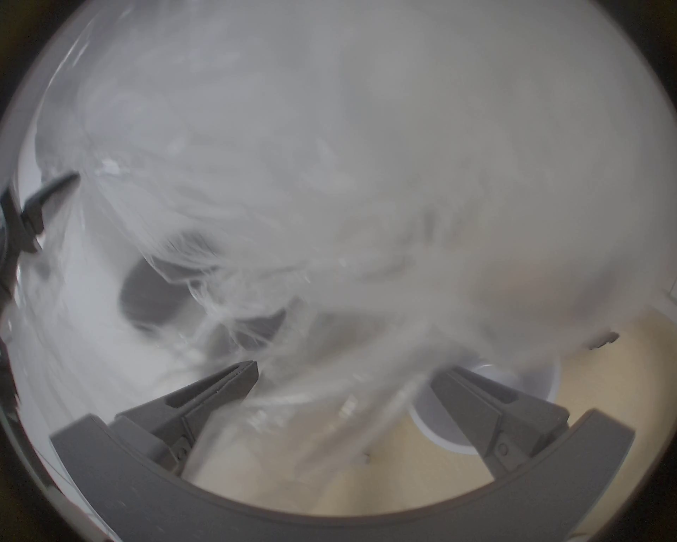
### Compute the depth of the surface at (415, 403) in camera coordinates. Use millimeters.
About 220 mm

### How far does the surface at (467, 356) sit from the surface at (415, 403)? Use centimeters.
About 18.8 cm

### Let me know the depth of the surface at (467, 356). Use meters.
About 0.315 m

